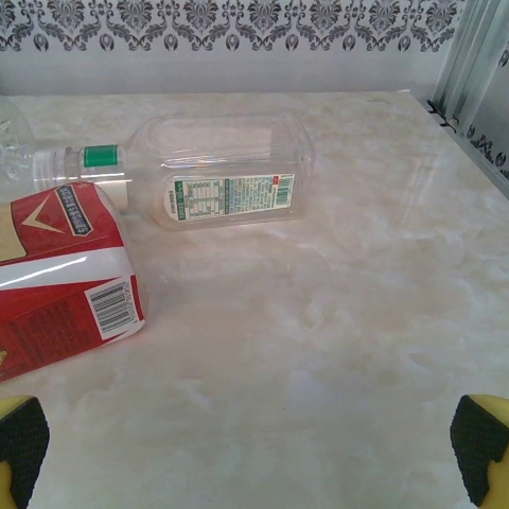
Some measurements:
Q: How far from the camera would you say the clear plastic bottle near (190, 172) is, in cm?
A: Depth: 23.4 cm.
